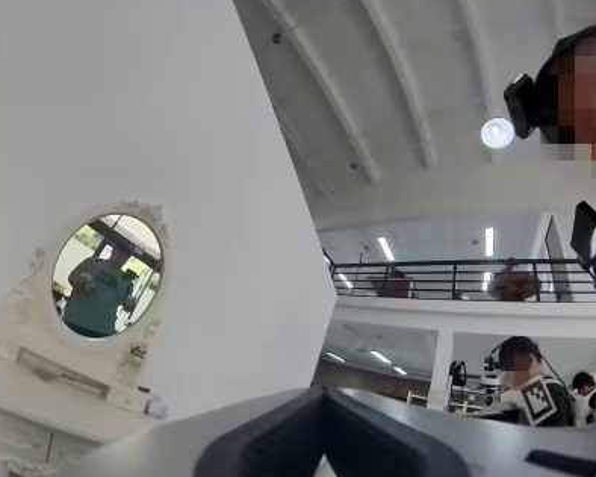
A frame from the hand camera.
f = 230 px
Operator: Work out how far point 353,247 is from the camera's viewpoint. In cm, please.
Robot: approx. 711.2 centimetres
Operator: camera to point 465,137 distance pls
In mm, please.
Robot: approx. 4314 millimetres
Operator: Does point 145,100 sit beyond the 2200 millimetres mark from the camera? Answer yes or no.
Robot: no
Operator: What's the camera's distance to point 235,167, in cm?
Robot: approx. 145.6 centimetres
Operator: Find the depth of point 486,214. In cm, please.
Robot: approx. 402.1 centimetres
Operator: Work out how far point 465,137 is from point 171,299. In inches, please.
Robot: approx. 238.8 inches
